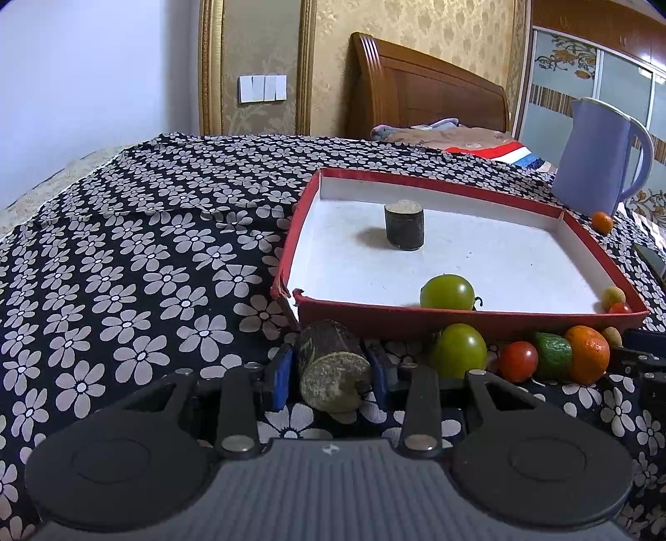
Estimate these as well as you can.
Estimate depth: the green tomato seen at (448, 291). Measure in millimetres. 181 millimetres from the camera.
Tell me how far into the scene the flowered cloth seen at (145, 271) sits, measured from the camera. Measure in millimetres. 222 millimetres from the camera.
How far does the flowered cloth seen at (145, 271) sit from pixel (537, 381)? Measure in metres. Somewhere around 0.29 metres.
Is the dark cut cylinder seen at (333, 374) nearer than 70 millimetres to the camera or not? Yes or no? no
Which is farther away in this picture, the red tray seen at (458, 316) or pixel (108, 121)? Pixel (108, 121) is deeper.
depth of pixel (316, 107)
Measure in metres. About 1.08 metres from the camera.
